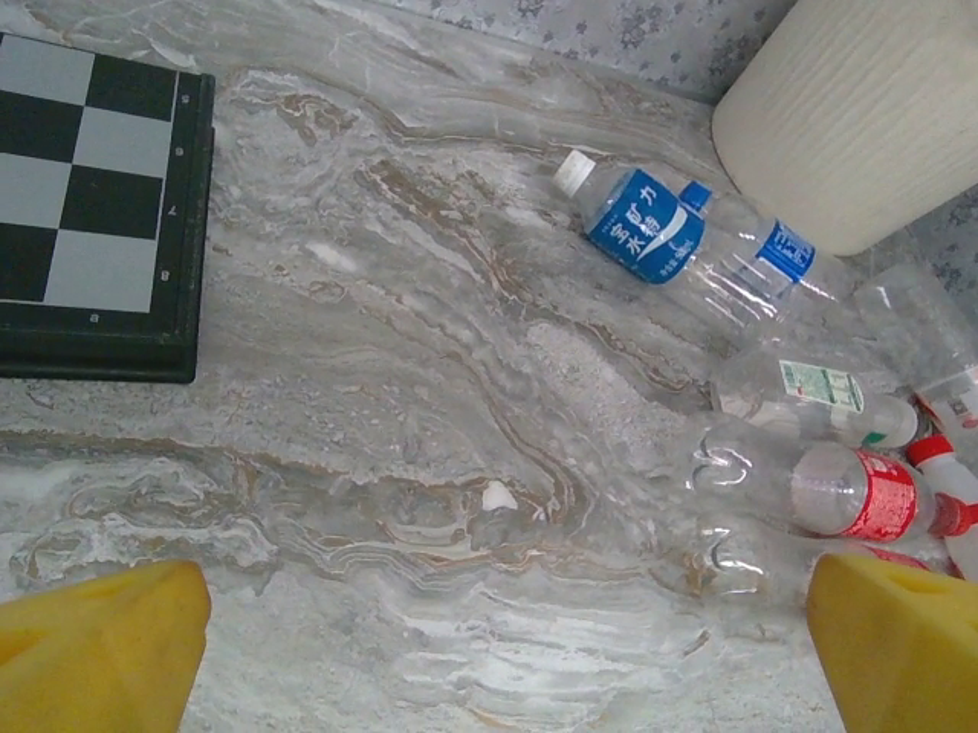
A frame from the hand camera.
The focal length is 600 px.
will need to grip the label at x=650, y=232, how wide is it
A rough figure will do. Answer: Looks like 0.07 metres.
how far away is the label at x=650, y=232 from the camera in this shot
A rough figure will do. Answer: 0.42 metres.
